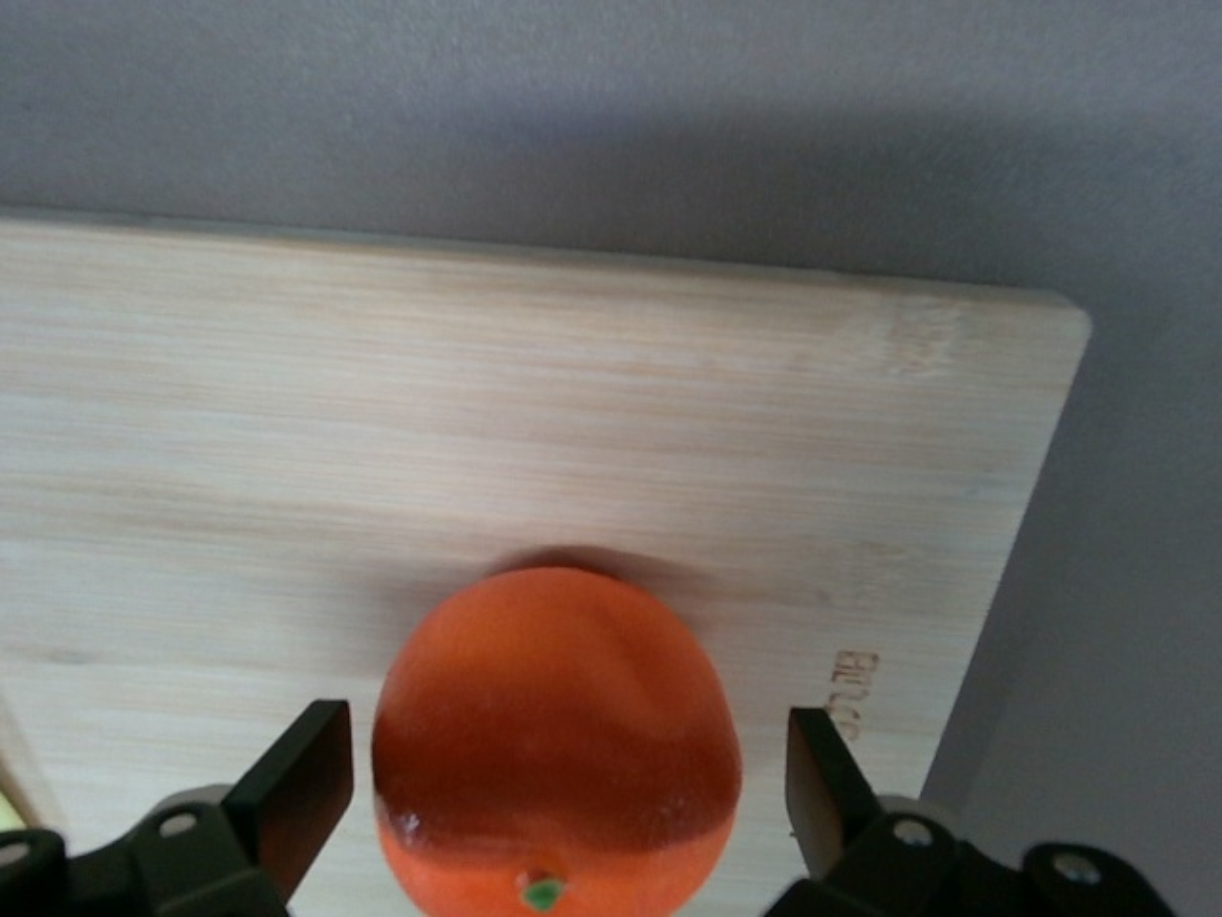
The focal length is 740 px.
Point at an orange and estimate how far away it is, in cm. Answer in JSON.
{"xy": [558, 765], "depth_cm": 12.5}
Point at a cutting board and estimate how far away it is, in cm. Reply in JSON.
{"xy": [273, 444], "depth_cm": 15.7}
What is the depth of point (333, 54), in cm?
13.6
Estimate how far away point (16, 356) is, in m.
0.151
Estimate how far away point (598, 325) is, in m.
0.143
